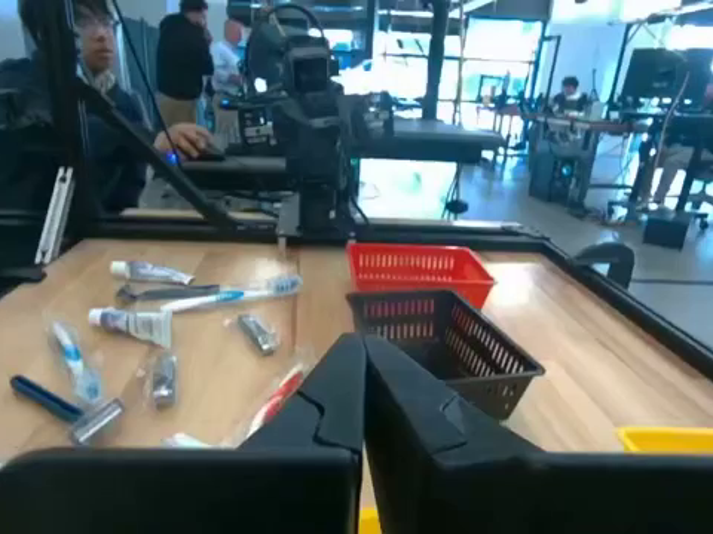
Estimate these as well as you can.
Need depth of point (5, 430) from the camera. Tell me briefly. 32.1 cm.
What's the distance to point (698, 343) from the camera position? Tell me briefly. Estimated at 49.9 cm.
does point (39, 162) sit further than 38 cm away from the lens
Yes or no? Yes
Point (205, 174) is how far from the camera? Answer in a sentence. It's 102.0 cm away.
